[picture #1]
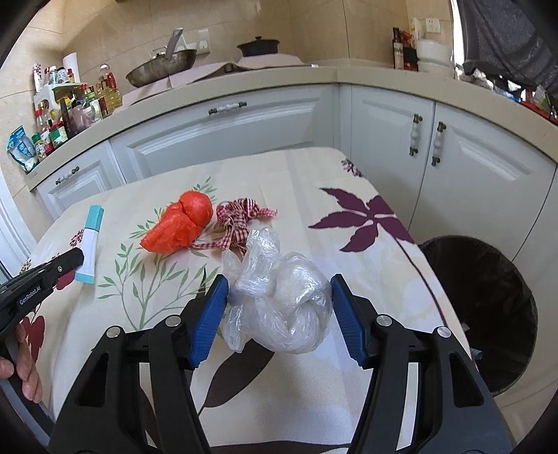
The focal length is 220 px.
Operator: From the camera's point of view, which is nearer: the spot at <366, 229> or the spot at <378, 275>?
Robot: spot at <378, 275>
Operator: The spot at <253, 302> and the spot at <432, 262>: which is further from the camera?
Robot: spot at <432, 262>
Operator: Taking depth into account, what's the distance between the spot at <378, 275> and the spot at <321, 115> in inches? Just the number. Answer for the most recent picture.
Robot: 27.4
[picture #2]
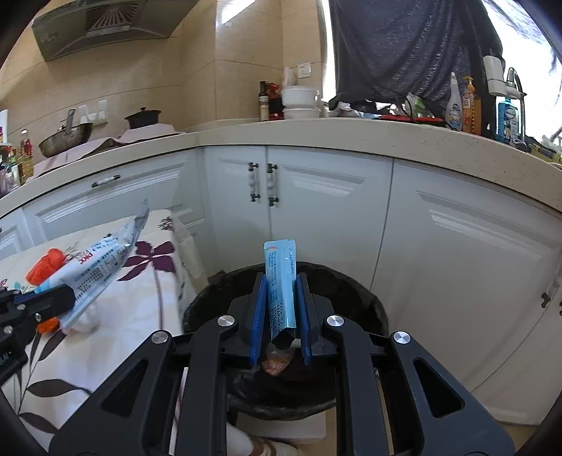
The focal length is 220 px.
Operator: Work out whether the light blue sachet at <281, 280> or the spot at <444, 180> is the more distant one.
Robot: spot at <444, 180>
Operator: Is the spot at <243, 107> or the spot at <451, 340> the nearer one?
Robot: spot at <451, 340>
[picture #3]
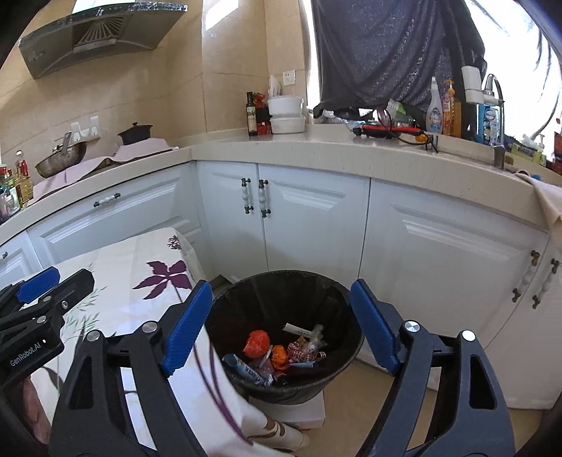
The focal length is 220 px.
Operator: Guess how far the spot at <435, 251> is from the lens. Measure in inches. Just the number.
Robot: 14.3
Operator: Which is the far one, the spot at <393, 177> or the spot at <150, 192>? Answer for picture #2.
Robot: spot at <150, 192>
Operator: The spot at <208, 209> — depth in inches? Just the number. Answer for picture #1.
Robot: 9.1
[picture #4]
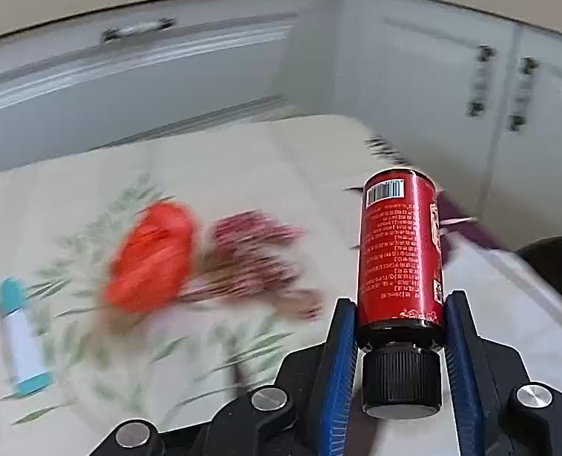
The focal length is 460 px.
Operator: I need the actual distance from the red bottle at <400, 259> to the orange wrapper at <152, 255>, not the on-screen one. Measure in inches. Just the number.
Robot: 6.6
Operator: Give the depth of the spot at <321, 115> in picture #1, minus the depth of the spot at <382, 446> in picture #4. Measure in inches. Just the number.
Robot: 19.9
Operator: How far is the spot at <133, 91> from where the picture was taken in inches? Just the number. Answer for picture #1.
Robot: 21.5
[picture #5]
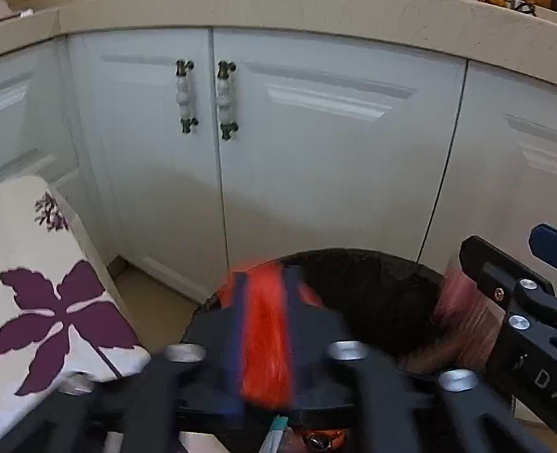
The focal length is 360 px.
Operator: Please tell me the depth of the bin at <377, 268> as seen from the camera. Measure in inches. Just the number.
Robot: 13.9
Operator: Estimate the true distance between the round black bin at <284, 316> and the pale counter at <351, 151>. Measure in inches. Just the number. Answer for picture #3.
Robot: 14.8
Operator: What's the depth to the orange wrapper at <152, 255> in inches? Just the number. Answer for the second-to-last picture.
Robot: 9.8
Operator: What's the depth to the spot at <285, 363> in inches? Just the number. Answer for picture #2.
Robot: 12.5
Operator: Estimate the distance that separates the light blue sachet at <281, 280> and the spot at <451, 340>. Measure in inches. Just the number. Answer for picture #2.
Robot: 19.2
